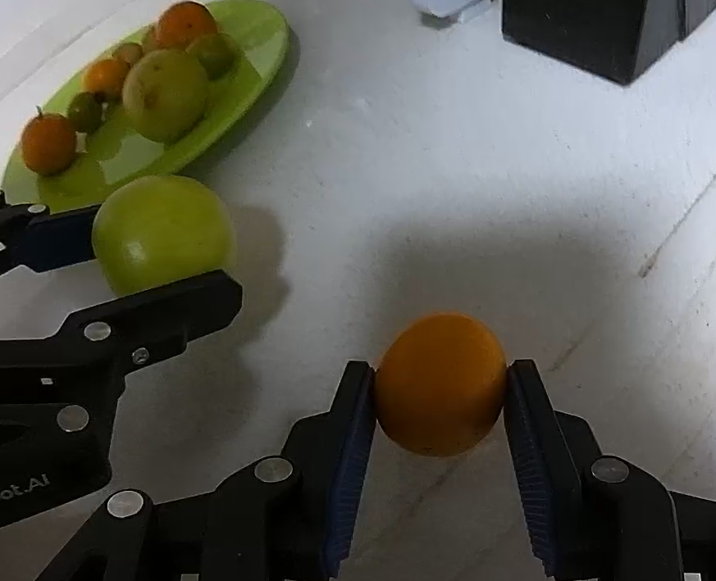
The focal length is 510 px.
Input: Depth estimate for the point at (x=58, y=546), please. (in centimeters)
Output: 15.6 centimeters
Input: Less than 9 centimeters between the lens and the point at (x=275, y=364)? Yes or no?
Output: no
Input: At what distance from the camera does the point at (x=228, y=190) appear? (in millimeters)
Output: 231 millimeters
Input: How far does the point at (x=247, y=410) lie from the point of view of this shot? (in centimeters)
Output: 16.9 centimeters
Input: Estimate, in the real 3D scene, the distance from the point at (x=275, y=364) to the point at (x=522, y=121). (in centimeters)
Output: 14.6 centimeters
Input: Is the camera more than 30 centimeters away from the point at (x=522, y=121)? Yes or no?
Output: no
